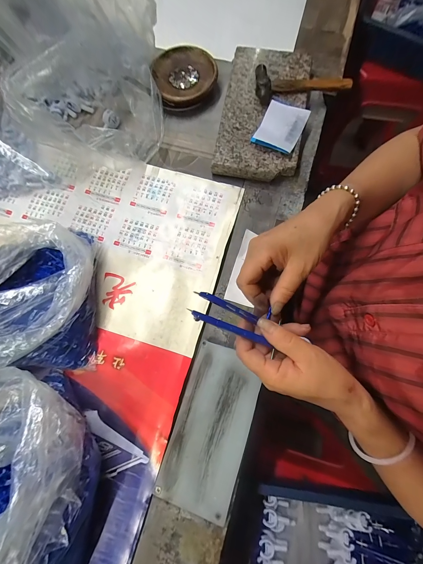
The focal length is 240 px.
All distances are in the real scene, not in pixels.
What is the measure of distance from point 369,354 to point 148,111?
0.483 metres

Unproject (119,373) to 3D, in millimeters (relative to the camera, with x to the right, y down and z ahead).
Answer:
(-129, 128, 341)

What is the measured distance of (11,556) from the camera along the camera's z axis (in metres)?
0.214

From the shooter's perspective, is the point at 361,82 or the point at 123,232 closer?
the point at 123,232

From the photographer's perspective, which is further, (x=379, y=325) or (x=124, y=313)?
(x=124, y=313)

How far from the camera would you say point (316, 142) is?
0.407 metres

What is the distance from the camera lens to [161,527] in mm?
300

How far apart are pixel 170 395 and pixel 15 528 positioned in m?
0.177

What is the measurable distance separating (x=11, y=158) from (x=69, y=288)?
24.7cm

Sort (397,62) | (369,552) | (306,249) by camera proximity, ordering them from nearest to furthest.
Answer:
(306,249)
(369,552)
(397,62)

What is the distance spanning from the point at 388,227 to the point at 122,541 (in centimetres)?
50.0

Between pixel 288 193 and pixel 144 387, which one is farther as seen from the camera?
pixel 288 193

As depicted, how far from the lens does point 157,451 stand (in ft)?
1.032

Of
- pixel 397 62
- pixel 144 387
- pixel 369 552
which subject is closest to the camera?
pixel 144 387

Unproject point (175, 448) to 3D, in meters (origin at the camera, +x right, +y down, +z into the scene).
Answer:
(-0.046, 0.212, 0.310)

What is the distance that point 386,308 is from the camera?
0.773 ft

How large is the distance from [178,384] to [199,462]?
9.5 centimetres

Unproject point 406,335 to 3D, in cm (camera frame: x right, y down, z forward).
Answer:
(17.4, 4.8, 21.7)

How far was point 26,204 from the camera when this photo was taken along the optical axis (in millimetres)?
406

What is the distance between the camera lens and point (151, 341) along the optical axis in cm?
34.9

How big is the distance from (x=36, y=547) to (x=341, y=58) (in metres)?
0.826

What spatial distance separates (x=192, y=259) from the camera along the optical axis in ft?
1.220

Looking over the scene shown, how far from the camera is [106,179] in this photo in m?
0.411
